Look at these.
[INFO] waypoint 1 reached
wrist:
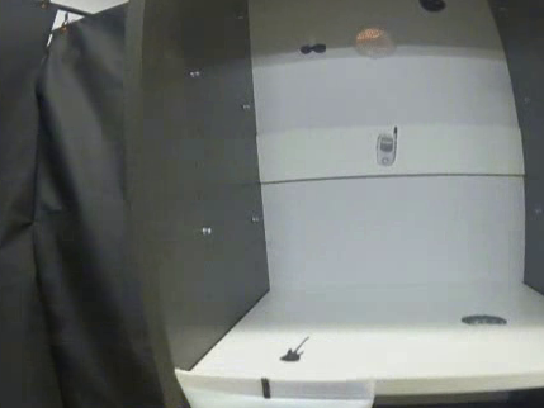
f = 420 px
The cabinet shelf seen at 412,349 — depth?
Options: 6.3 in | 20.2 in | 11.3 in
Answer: 11.3 in
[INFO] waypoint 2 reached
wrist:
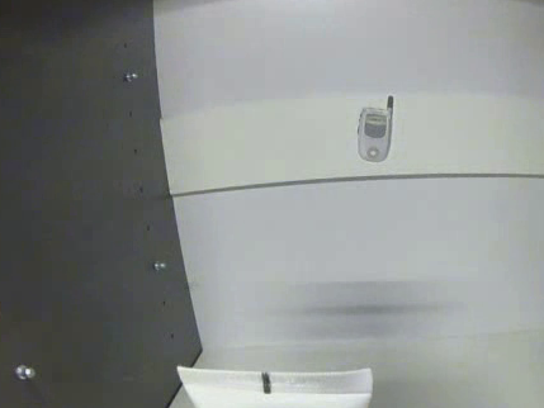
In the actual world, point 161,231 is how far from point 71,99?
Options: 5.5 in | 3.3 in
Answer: 5.5 in
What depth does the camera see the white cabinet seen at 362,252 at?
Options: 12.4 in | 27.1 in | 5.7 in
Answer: 12.4 in
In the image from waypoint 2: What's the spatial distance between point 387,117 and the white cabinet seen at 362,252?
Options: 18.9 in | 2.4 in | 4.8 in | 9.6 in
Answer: 4.8 in
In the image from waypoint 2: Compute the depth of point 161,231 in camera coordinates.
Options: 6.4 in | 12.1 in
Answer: 12.1 in
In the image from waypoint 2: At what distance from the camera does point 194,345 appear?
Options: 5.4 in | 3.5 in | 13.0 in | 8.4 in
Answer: 13.0 in
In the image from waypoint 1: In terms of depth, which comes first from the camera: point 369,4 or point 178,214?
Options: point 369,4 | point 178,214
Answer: point 178,214
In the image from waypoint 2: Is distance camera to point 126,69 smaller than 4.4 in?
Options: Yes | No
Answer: No
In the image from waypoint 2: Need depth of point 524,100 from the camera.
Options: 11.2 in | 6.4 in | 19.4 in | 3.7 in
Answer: 11.2 in
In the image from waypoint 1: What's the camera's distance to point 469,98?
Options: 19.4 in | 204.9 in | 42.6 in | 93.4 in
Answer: 19.4 in
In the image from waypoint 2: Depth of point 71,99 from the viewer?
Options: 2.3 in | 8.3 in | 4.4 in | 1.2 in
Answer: 8.3 in
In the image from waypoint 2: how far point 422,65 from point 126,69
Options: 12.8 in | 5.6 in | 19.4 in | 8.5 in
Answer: 8.5 in
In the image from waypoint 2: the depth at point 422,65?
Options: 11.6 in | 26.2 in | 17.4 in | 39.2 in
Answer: 11.6 in
